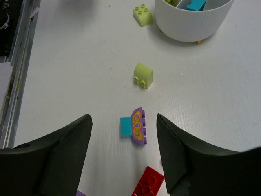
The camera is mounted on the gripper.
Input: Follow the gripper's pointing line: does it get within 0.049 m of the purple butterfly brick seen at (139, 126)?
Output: no
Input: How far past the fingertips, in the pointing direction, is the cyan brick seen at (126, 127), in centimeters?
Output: roughly 5.4 cm
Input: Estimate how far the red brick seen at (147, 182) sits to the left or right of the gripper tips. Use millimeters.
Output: 33 mm right
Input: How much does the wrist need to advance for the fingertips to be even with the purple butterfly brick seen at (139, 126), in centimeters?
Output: roughly 5.5 cm
